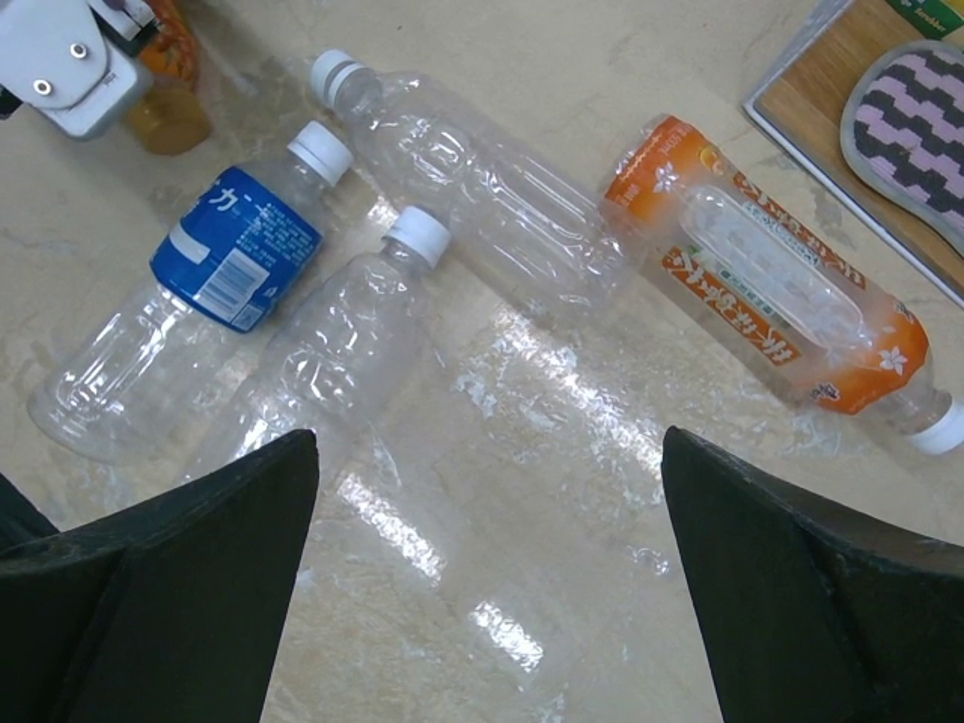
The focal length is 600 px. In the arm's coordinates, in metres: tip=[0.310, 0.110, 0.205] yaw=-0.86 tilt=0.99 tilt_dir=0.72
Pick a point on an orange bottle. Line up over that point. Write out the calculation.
Orange bottle: at (845, 342)
Spot straight below the gripper: (497, 439)
Error right in the picture ≈ 0.167 m
Error up in the picture ≈ 0.046 m
Picture right, in the arm's axes = (cos(yaw), sin(yaw)) = (cos(-0.86), sin(-0.86)) = (0.652, -0.758)
Picture up, in the arm's axes = (-sin(yaw), cos(yaw)) = (0.758, 0.652)
Move = error right × picture right + error up × picture up = 0.167 × (0.652, -0.758) + 0.046 × (0.758, 0.652) = (0.144, -0.097) m
New position = tip + move = (0.310, 0.110) + (0.144, -0.097) = (0.454, 0.013) m
Distance to move = √(0.144² + (-0.097)²) = 0.174 m
Already lined up (within 0.02 m)? 0.174 ≥ 0.02, so no
